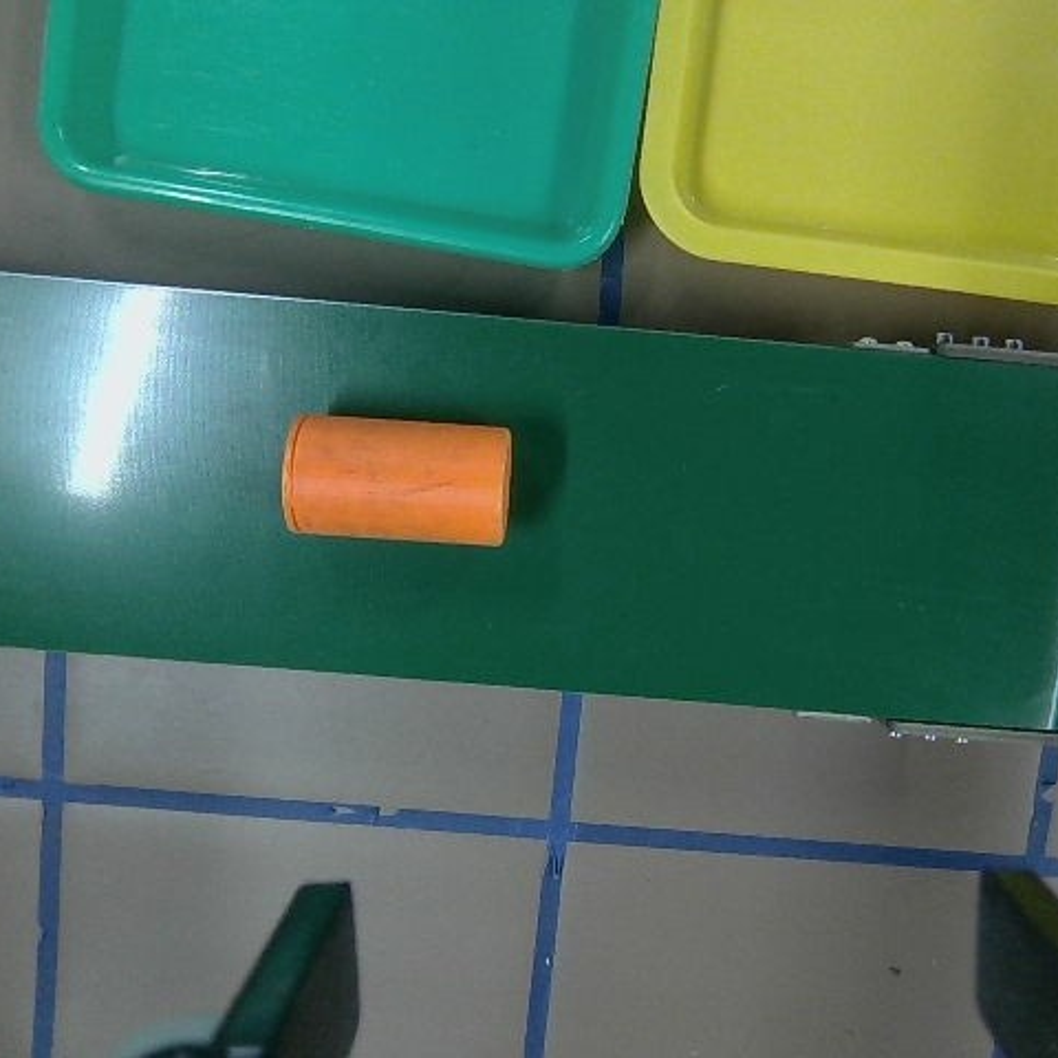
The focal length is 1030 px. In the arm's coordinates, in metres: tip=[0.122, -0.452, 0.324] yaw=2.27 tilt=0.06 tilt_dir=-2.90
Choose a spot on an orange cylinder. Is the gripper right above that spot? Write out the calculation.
Orange cylinder: at (386, 479)
Spot straight below the gripper: (600, 631)
Offset right in the image ≈ -0.079 m
Offset up in the image ≈ 0.065 m
Image right, in the arm's axes = (cos(yaw), sin(yaw)) = (cos(2.27), sin(2.27)) = (-0.644, 0.765)
Image up, in the arm's axes = (-sin(yaw), cos(yaw)) = (-0.765, -0.644)
Move = offset right · image right + offset up · image up = -0.079 · (-0.644, 0.765) + 0.065 · (-0.765, -0.644) = (0.001, -0.102) m
Target = tip + move = (0.122, -0.452) + (0.001, -0.102) = (0.123, -0.554) m
Length of the move = √(0.001² + (-0.102)²) = 0.102 m
Lined up (within 0.02 m)? 0.102 ≥ 0.02, so no
